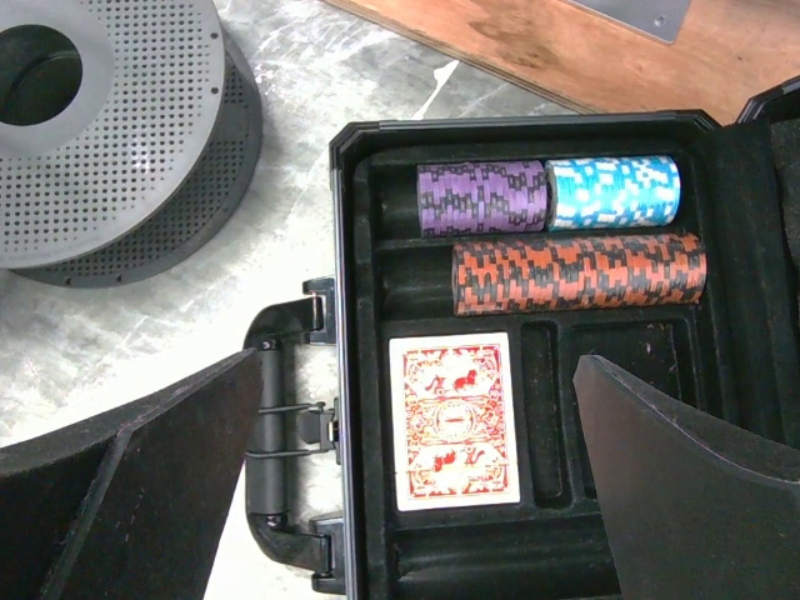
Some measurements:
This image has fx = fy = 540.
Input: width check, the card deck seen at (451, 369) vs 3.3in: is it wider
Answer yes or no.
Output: No
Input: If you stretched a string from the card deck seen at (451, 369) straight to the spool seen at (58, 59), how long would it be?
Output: Straight line: 27.7cm.
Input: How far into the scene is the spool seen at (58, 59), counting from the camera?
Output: Depth: 29.8cm.
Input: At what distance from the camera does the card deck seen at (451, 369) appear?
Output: It's roughly 29.5cm from the lens.
